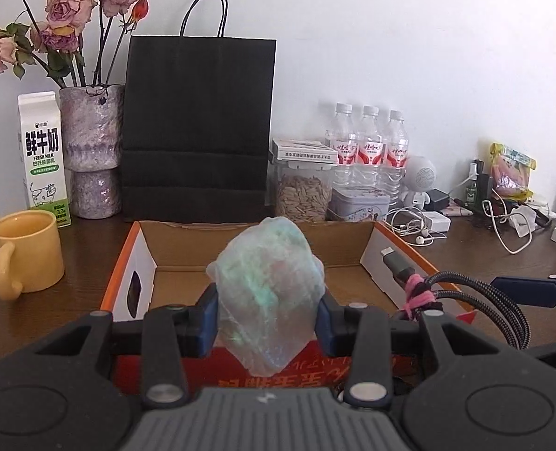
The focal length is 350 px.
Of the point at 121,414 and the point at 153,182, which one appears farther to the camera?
the point at 153,182

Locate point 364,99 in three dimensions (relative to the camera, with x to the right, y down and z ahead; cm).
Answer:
(18.7, -26.7, 69.4)

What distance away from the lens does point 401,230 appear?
635 millimetres

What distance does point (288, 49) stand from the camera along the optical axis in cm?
62.8

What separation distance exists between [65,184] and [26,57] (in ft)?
0.755

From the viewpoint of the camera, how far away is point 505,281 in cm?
20.3

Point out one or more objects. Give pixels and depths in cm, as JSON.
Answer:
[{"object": "open cardboard box", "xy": [196, 251], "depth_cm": 43.9}, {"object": "yellow mug", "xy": [24, 254], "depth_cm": 32.3}, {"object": "seed jar", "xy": [302, 188], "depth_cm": 61.5}, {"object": "black paper bag", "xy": [197, 128], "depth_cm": 55.1}, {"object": "milk carton", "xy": [44, 161], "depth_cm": 46.5}, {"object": "crumpled translucent plastic bag", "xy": [269, 291], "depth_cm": 12.6}]

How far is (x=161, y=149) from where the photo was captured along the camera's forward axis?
1.814 ft

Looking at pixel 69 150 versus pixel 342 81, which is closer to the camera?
pixel 69 150

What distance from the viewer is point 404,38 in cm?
65.6

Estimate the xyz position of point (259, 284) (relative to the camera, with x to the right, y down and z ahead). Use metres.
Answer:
(-0.007, 0.022, 0.126)

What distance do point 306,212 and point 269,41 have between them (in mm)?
309

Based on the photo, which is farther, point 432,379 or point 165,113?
point 165,113

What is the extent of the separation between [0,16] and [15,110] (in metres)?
0.230

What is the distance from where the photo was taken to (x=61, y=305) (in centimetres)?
33.7

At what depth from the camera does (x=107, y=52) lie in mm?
542

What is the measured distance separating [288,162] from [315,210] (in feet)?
0.368

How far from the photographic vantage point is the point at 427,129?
0.745 metres
